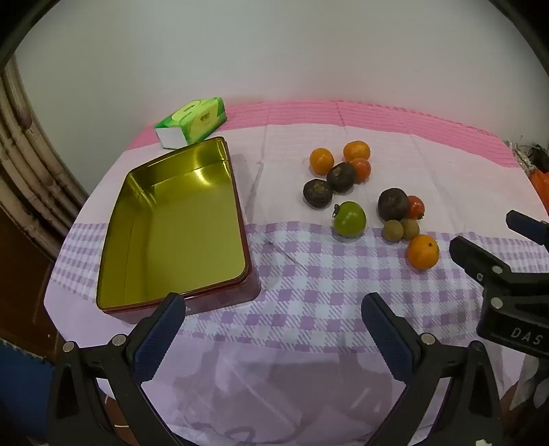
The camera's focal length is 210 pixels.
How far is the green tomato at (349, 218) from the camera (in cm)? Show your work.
Actual span ≈ 3.7 cm
Opposite edges: (349, 201), (349, 237)
Span in the image = 237 - 201 = 36 px
Distance from the camera = focal length · actual span / span in the image = 210 · 3.7 / 36 = 21.6 cm
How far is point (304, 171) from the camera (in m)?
0.29
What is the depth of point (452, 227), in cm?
20.9
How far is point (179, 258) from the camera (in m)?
0.23
